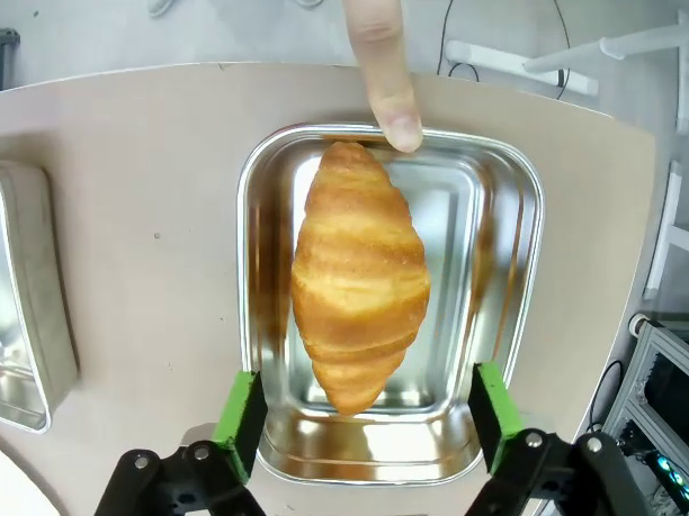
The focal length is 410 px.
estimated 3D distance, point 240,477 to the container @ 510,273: 6 in
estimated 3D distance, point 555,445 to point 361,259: 4 in
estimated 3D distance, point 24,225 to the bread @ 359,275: 7 in
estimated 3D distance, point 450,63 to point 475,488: 40 in
